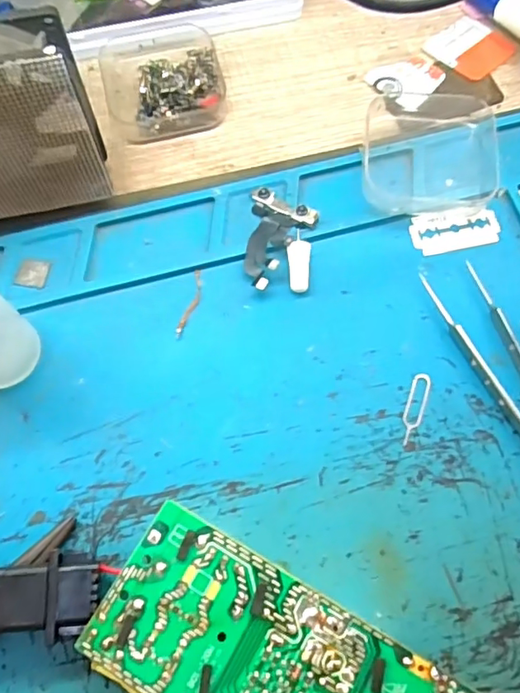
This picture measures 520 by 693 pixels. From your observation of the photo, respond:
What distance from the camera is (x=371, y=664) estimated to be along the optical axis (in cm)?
18.3

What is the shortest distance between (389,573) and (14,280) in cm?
21.0

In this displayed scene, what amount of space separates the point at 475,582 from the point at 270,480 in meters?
0.089

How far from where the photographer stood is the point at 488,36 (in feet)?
1.021

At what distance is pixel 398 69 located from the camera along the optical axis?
304mm

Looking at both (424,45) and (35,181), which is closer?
(35,181)

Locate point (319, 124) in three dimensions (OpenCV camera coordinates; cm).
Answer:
(3.2, -12.0, 29.5)

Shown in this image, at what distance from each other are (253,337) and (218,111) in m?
0.130

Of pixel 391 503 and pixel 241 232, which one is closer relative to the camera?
pixel 391 503

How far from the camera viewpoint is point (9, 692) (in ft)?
0.660

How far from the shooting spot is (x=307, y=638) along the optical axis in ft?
0.610

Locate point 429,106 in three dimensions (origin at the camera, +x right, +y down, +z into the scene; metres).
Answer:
(0.091, -0.129, 0.293)

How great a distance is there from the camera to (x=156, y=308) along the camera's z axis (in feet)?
0.830

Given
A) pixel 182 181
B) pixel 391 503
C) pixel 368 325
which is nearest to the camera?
pixel 391 503

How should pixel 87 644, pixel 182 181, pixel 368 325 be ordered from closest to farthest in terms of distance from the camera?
1. pixel 87 644
2. pixel 368 325
3. pixel 182 181

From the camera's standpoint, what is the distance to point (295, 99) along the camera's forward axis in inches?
11.89

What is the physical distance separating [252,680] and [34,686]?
0.085 meters

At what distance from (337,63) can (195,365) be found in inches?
7.67

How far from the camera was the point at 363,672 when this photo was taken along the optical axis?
0.182m

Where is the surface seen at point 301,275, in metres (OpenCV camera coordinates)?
(0.019, -0.033, 0.254)

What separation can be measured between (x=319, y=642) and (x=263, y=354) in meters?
0.116

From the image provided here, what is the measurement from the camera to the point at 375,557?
0.217 meters

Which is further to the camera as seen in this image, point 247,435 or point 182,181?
point 182,181
